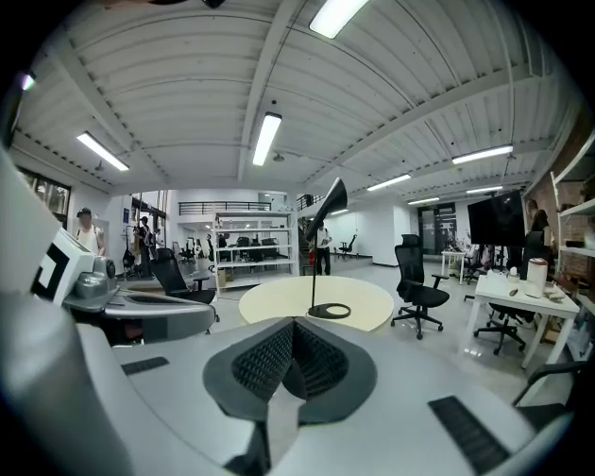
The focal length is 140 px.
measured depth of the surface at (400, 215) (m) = 5.04
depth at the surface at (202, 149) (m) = 2.21
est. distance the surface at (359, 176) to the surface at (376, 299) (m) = 4.13
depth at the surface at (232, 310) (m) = 2.30
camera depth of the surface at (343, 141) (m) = 2.44
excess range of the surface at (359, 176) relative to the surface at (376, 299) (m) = 3.18
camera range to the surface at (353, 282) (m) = 1.21
